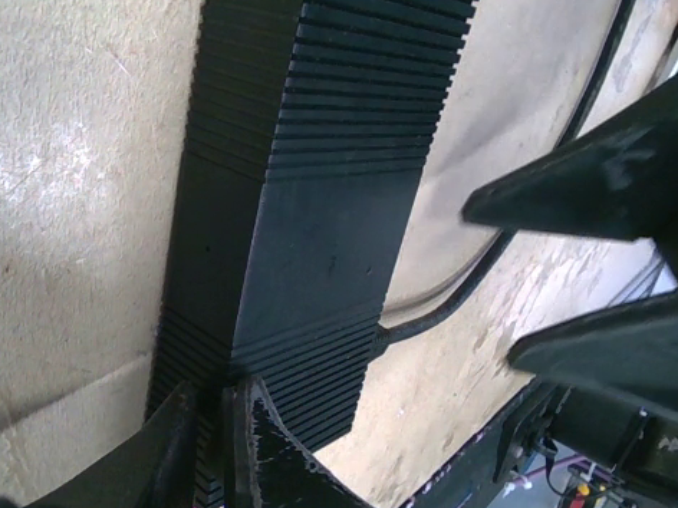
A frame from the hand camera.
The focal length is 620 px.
camera depth of the point at column 99, row 72 (cm) = 11.4
farther item, the point at column 473, row 488 vs the point at column 556, row 261 = point at column 473, row 488
sensor-to-point at column 7, row 465 distance (cm) = 12.9
the point at column 204, row 203 camera distance (cm) = 13.5
the point at column 17, row 267 depth (from camera) (cm) = 11.4
the point at column 95, row 63 distance to camera (cm) = 11.2
